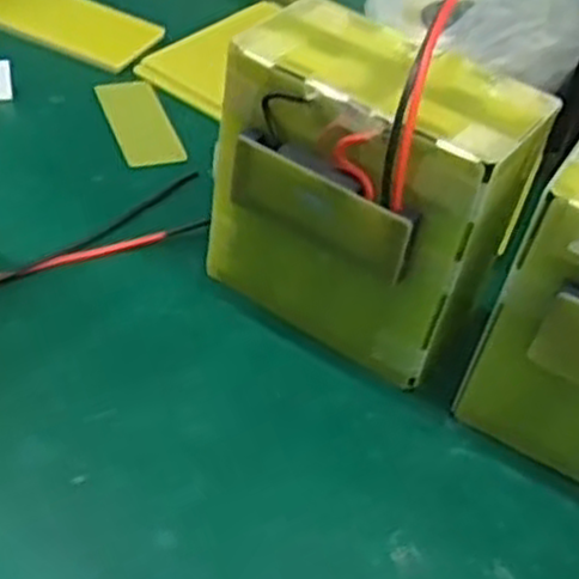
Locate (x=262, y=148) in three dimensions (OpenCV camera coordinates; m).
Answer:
(-0.013, -0.065, 0.429)

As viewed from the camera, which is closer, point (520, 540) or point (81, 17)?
point (520, 540)

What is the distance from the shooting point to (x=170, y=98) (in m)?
0.641

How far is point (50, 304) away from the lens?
482 millimetres

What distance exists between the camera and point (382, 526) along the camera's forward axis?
1.358ft

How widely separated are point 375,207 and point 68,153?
26.4 cm

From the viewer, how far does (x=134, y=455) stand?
42.0 centimetres

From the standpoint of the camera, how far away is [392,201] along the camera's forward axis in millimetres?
408

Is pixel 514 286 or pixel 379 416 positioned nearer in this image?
pixel 514 286

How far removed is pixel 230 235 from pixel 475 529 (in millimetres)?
199

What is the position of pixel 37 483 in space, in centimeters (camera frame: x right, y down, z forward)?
(-11.5, 8.9, 40.1)

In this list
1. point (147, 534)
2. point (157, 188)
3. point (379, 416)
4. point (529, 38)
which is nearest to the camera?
point (147, 534)

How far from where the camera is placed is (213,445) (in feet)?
1.411

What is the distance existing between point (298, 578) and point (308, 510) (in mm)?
36

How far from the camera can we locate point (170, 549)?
1.267ft

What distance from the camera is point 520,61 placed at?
658mm

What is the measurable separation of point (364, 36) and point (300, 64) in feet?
0.140

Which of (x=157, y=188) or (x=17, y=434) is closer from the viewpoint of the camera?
(x=17, y=434)

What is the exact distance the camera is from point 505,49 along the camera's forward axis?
66.2 cm

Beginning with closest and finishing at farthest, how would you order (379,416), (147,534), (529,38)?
(147,534)
(379,416)
(529,38)

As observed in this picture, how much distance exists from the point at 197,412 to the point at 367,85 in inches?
6.78

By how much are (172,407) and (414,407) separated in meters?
0.126

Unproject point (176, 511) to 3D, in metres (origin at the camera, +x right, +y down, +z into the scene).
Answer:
(-0.051, 0.101, 0.402)
